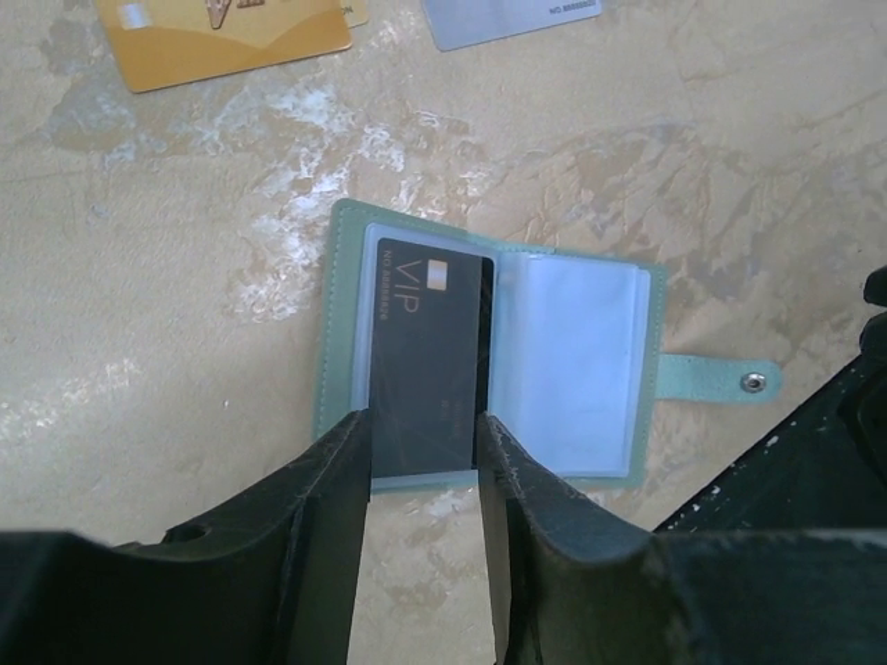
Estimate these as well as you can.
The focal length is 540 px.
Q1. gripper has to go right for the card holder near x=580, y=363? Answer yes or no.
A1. yes

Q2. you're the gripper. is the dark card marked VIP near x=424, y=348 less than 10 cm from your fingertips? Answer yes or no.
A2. yes

